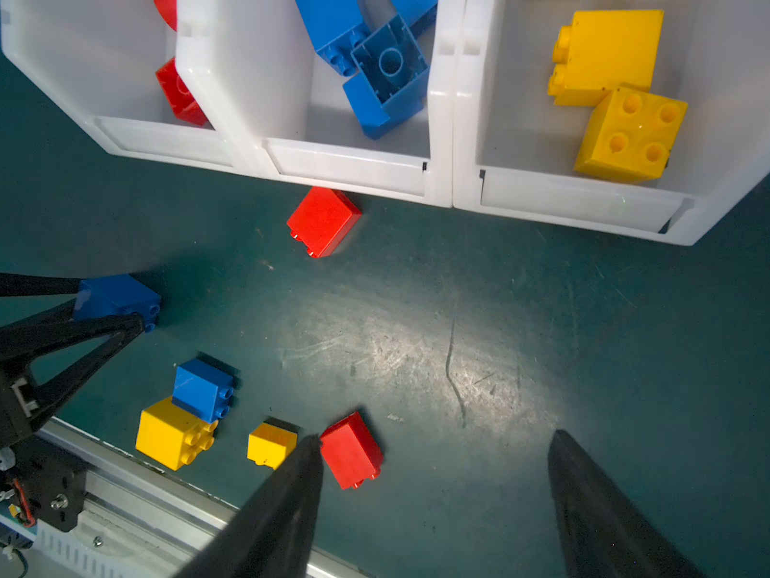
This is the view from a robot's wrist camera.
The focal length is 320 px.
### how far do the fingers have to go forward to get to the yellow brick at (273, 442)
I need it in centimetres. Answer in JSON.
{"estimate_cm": 10.2}

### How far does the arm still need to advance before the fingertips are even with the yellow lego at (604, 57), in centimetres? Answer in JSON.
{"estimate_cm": 11.7}

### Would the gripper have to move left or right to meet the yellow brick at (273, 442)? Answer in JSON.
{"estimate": "left"}

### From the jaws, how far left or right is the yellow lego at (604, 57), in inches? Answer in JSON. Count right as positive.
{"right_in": 3.4}

